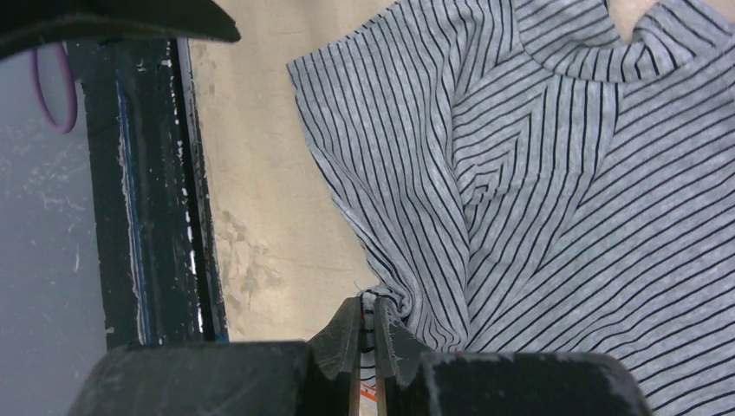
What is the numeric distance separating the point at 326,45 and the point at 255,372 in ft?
0.84

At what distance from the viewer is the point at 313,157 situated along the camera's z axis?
254 millimetres

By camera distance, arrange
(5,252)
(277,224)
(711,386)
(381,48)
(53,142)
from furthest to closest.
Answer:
(5,252) > (53,142) > (277,224) > (381,48) > (711,386)

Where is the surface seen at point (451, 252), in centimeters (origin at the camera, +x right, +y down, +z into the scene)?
(4.4, 2.3, 21.4)

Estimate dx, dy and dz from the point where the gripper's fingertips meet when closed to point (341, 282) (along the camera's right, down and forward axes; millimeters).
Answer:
(-20, 10, 103)

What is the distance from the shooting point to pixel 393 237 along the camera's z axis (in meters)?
0.23

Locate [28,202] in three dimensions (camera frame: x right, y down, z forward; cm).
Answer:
(-35.5, -1.1, 38.1)

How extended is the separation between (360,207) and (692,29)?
18.6 cm

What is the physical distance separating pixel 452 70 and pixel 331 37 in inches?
3.60

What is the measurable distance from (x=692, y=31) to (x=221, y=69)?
0.29 m

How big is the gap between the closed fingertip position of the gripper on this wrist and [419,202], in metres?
0.09

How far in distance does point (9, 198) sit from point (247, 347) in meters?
0.52

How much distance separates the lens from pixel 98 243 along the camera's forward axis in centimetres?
33.6

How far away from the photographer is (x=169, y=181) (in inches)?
12.16

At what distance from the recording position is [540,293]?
19.7 centimetres

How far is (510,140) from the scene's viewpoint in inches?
8.08

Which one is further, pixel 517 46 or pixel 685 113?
pixel 517 46

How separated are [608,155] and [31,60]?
0.52 m

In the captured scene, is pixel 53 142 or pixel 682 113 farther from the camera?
pixel 53 142

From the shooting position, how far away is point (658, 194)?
17.9 centimetres

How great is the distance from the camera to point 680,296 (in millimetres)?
178

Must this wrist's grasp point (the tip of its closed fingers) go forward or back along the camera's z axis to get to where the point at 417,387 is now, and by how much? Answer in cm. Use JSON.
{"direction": "back", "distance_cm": 10.3}

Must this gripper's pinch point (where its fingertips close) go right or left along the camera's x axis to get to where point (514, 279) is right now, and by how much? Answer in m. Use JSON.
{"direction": "right", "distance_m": 0.078}

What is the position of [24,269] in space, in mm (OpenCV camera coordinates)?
(-358, 59, 381)

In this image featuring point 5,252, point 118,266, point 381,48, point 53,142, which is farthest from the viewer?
point 5,252

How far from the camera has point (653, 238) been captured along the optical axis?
18.1 centimetres
